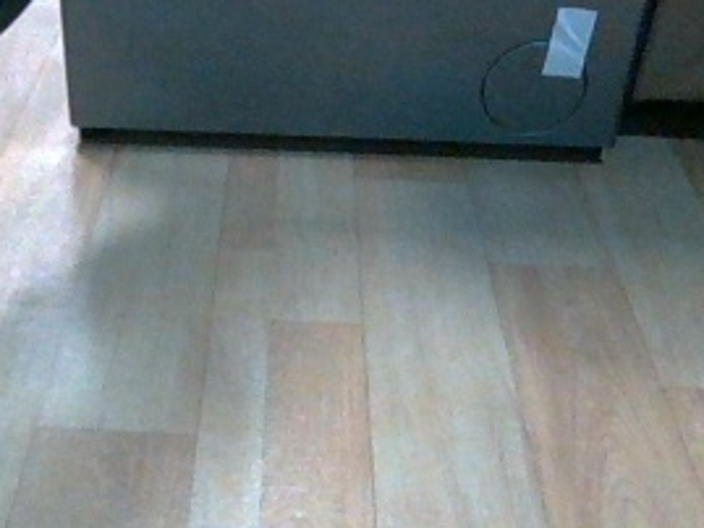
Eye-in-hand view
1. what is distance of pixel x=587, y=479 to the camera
0.836 metres
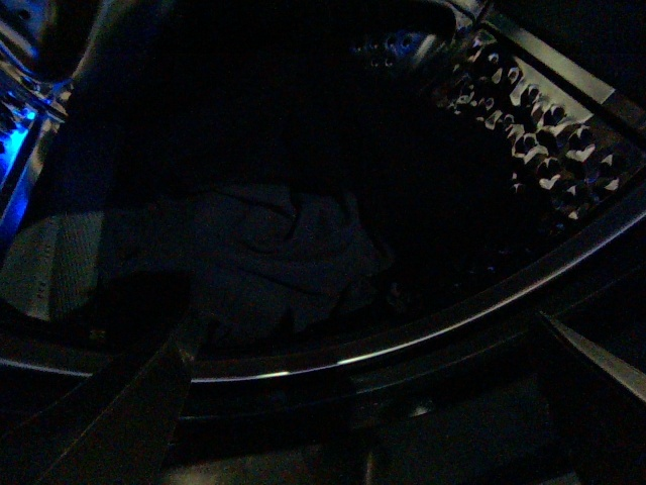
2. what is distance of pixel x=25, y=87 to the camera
0.350 metres
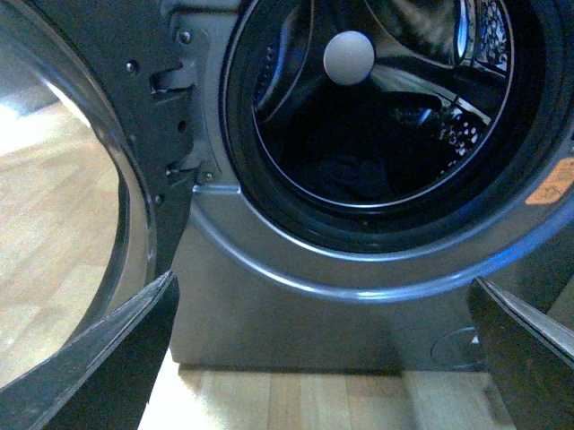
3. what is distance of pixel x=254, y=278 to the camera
0.500 metres
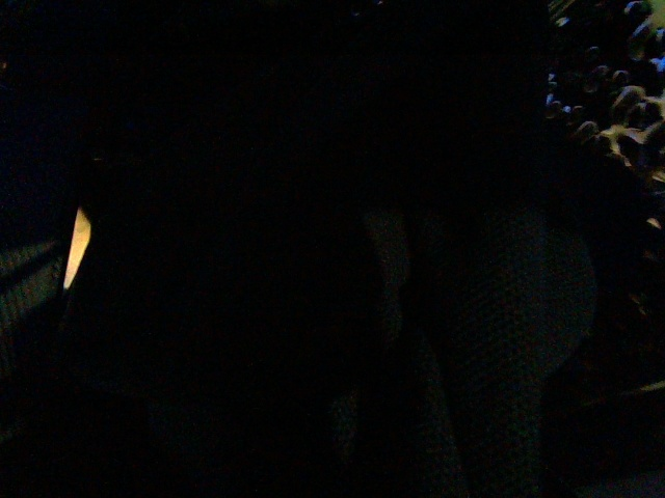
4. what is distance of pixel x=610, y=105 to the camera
0.311 metres
